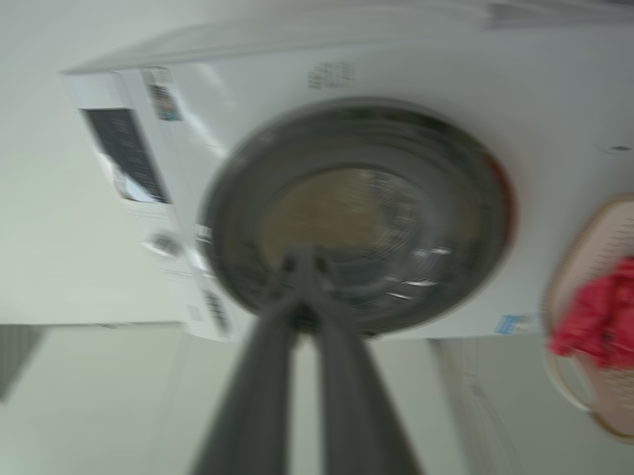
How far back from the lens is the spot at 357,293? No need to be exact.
Around 26 inches

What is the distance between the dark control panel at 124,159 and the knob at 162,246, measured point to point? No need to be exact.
Around 6 inches

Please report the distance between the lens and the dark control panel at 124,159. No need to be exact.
Around 18 inches

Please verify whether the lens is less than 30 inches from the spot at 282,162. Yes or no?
Yes

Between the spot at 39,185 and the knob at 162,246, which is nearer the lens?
The knob at 162,246

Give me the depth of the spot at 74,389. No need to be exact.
Around 57 inches

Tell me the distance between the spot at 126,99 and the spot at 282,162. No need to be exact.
Around 9 inches

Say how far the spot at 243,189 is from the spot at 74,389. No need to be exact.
Around 65 inches

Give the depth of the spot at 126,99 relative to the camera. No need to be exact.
Around 16 inches

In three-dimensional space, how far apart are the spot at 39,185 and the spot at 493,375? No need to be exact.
Around 69 inches

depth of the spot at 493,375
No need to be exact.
Around 43 inches

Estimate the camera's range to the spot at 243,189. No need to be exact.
Around 18 inches

